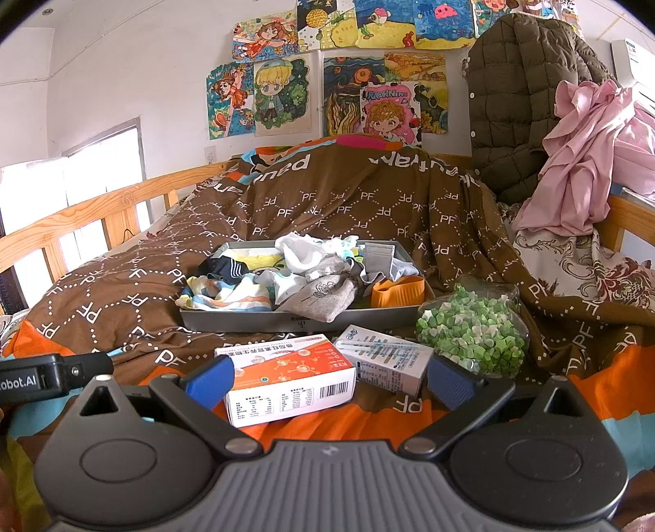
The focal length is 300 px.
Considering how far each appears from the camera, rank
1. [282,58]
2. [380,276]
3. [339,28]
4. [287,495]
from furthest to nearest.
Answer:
[282,58]
[339,28]
[380,276]
[287,495]

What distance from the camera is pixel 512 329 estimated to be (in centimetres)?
29.5

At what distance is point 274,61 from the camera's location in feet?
3.499

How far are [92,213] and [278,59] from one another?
3.422 feet

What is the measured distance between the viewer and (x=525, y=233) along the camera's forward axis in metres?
0.542

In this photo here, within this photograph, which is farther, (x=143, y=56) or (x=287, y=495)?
(x=143, y=56)

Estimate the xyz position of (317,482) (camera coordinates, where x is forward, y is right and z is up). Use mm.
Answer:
(46, -3, -35)

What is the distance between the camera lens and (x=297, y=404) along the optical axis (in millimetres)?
274

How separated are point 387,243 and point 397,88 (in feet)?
2.837

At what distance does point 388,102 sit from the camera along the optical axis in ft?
3.530

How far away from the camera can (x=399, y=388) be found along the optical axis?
30.9 centimetres

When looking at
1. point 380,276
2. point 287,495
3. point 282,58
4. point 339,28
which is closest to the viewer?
point 287,495

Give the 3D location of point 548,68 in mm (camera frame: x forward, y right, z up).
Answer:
(490, 576, 574)

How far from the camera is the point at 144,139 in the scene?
1317 mm

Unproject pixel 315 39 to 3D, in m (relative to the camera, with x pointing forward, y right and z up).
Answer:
(0.989, -0.068, 1.058)

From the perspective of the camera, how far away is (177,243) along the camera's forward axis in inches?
21.92

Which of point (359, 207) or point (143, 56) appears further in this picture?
point (143, 56)

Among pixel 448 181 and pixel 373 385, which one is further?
pixel 448 181

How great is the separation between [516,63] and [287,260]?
0.871 m

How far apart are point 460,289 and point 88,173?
2273mm

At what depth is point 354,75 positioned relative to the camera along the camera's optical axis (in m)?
1.052

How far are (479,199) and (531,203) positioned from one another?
17.6cm

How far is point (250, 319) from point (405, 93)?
1.140 meters
